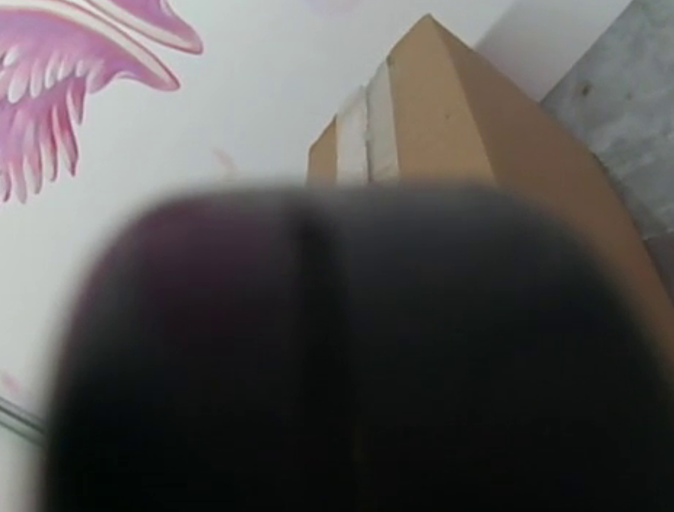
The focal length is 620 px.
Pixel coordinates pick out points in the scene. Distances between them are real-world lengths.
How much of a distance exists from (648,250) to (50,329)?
65.7cm

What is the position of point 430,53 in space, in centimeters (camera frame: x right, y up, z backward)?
(5.1, 11.0, -31.9)

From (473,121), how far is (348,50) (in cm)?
27.4

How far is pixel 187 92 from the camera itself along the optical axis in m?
0.513

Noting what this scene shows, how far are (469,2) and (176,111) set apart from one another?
0.270m

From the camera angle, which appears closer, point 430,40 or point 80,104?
point 430,40

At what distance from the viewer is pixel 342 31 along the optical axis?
0.479 metres

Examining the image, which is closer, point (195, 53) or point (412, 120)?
point (412, 120)

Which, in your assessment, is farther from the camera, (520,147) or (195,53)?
(195,53)

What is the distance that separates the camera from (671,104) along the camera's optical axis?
1.187ft

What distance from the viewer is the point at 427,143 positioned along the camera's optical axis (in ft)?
0.876

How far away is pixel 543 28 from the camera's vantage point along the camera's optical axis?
0.469 metres

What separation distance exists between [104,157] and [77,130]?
38 mm

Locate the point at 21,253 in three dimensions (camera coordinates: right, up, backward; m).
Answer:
(-0.355, -0.002, -0.624)

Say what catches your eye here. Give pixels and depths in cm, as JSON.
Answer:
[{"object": "box", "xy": [494, 154], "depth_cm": 23.0}]

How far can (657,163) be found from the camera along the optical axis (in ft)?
1.161

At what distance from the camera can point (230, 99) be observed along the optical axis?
516 mm

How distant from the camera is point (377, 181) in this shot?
0.936 feet
